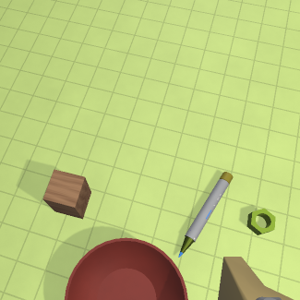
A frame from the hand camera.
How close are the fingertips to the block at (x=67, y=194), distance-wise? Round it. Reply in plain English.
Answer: The block at (x=67, y=194) sits 21 cm from the gripper's fingertips.
